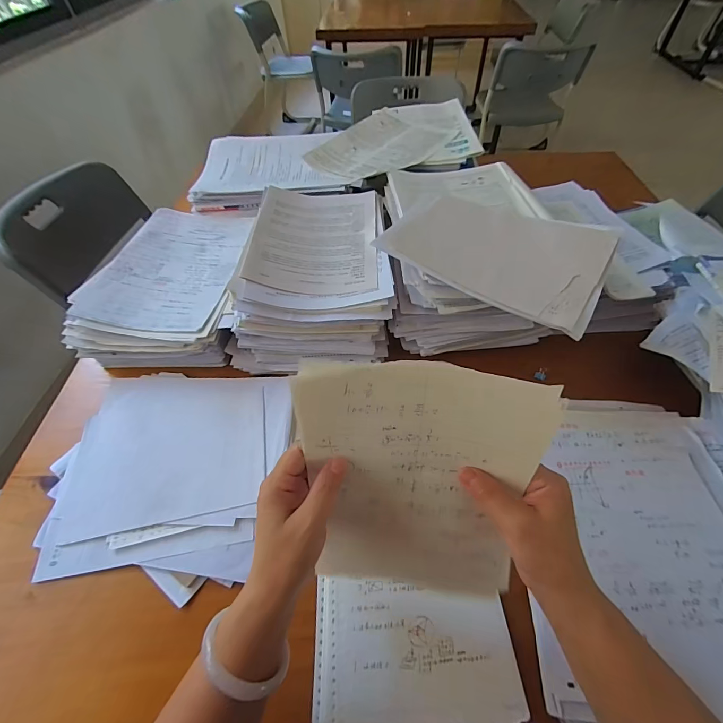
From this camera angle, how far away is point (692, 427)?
47.1 centimetres

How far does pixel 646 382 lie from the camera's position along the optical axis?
1.846ft

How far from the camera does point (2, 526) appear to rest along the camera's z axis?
0.449m

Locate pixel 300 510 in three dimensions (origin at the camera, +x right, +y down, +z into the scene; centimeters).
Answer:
(-4.8, 11.6, 27.8)

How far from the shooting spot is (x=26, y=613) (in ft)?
1.319

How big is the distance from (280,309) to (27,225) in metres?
0.977

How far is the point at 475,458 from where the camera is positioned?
296 millimetres

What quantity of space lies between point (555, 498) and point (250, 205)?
2.338 feet

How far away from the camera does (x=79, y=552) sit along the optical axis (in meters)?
0.434

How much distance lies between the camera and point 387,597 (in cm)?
39.8

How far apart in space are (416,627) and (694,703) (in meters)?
0.224

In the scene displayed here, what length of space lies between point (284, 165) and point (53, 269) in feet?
2.687

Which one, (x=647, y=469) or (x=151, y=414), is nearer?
(x=647, y=469)

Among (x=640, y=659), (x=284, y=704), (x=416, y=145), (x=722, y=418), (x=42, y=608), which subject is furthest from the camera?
(x=416, y=145)

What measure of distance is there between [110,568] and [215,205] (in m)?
0.631

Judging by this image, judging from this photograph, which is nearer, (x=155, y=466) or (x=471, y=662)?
(x=471, y=662)

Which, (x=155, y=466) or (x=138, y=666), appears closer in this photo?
(x=138, y=666)

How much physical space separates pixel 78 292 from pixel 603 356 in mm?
871

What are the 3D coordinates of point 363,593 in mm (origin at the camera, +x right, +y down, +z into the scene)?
(2, 260, 401)

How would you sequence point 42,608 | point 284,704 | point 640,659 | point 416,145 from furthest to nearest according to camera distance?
1. point 416,145
2. point 42,608
3. point 284,704
4. point 640,659

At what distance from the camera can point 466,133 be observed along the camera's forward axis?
30.92 inches

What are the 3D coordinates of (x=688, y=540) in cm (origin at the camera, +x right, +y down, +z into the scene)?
(35.1, 19.2, 38.3)

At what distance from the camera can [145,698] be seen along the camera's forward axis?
1.182 feet
